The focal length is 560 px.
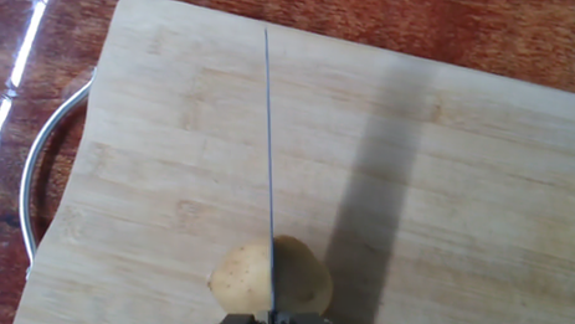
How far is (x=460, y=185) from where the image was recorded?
1.063ft

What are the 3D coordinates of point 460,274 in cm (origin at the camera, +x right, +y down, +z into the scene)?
(9.7, 6.3, 31.5)

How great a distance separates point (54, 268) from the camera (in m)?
0.319

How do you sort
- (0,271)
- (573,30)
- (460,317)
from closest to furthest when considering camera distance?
1. (460,317)
2. (0,271)
3. (573,30)

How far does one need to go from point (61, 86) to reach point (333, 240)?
197 mm

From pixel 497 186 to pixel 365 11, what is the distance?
0.451ft

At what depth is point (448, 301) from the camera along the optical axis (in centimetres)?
31.2

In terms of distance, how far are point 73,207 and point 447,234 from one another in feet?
0.706

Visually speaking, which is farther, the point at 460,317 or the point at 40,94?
the point at 40,94

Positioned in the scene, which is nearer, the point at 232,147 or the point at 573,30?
the point at 232,147

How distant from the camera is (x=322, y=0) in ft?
1.200

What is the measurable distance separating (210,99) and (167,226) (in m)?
0.079

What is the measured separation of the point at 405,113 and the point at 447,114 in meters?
0.025

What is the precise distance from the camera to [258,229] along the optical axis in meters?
0.321

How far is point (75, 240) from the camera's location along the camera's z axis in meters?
0.321

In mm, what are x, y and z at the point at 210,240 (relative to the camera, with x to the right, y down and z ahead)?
(-44, 45, 320)

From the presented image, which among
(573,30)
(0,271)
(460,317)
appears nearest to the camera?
(460,317)

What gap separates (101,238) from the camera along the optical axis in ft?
1.053

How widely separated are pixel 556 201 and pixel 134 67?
0.850 ft

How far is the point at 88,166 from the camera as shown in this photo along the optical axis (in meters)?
0.329

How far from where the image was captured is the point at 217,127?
0.332m

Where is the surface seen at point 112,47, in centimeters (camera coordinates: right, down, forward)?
(-10.7, -6.9, 34.2)
